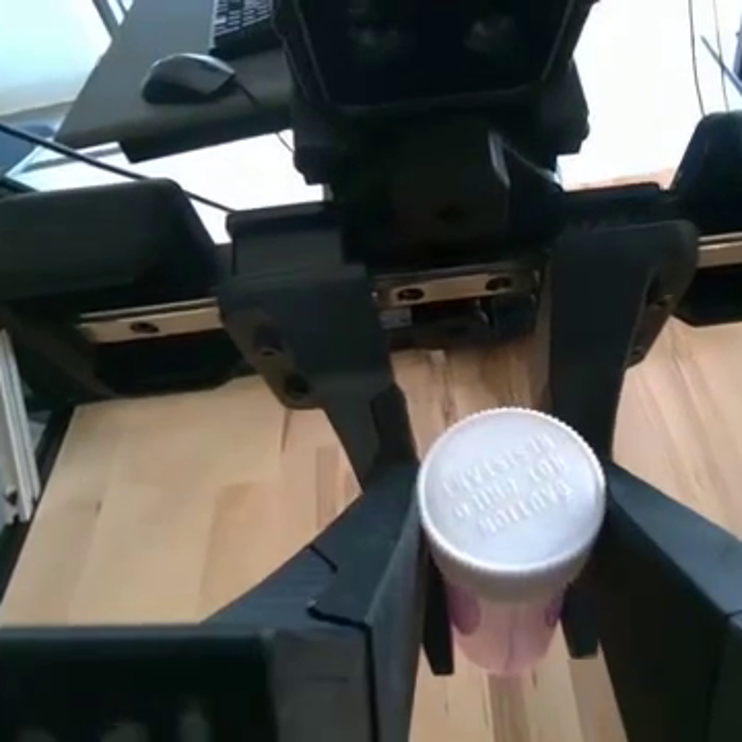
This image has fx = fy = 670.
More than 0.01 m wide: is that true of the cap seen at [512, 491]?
Yes.
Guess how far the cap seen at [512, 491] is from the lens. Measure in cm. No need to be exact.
Approximately 9 cm.
